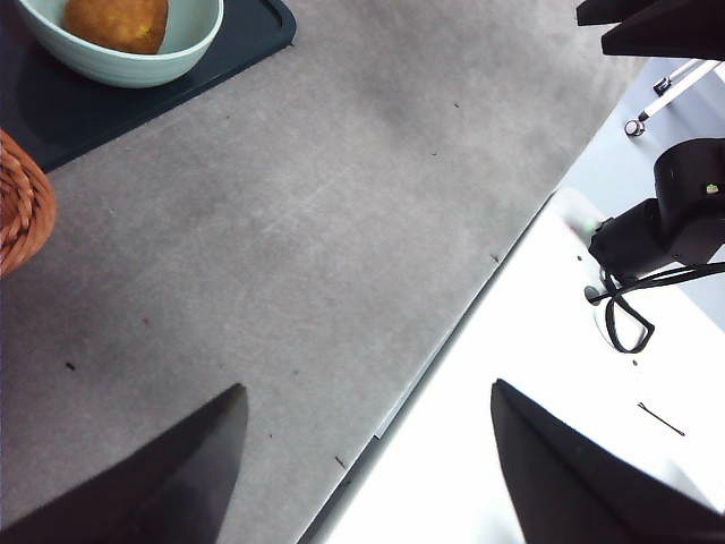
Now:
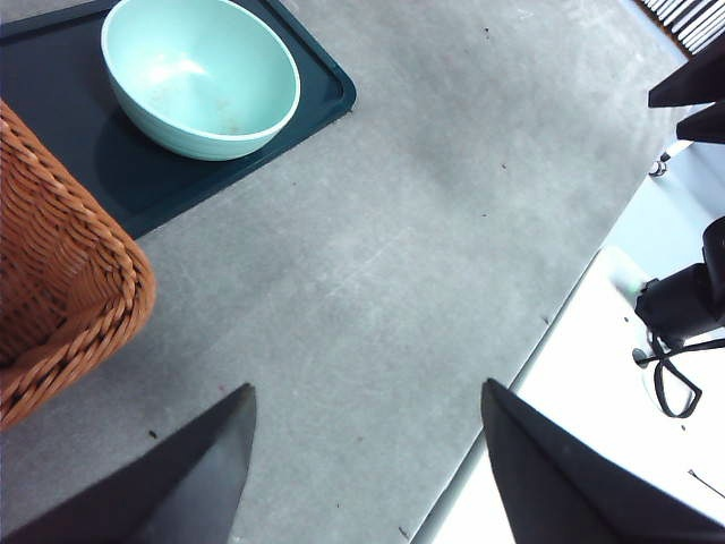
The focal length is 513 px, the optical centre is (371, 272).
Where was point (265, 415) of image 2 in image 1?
[194, 348]
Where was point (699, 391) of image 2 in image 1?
[652, 327]
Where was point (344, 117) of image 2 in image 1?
[284, 50]
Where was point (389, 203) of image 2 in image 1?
[331, 139]
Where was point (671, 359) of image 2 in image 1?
[623, 296]
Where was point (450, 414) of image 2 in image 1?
[392, 348]
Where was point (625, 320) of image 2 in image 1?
[579, 258]
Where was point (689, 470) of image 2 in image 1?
[639, 403]
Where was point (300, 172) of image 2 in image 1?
[235, 106]
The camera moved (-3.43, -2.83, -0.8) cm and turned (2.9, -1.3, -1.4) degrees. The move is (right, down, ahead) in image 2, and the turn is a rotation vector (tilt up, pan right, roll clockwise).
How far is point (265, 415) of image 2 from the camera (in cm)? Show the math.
Same point in image 1: (194, 348)
Lens distortion: small
Corrected for the turn = (194, 348) rotated by (-2.9, 1.3, 1.4) degrees = (203, 370)
Disparity in x = 203 - 265 = -62 px
Pixels from centre = 203 - 371 = -168 px
Depth = (focal length * move right - pixels from centre * move ahead) / disparity = (513 * (-3.43) - (-168) * (-0.8)) / (-62) = (-1759.59 - 134.4) / (-62) = -1893.99 / (-62) = 30.5 cm
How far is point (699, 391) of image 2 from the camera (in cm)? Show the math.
Same point in image 1: (652, 327)
Lens distortion: small
Corrected for the turn = (652, 327) rotated by (-2.9, 1.3, 1.4) degrees = (668, 361)
Disparity in x = 668 - 699 = -31 px
Pixels from centre = 668 - 371 = 297 px
Depth = (focal length * move right - pixels from centre * move ahead) / disparity = (513 * (-3.43) - 297 * (-0.8)) / (-31) = (-1759.59 - (-237.6)) / (-31) = -1521.99 / (-31) = 49.1 cm
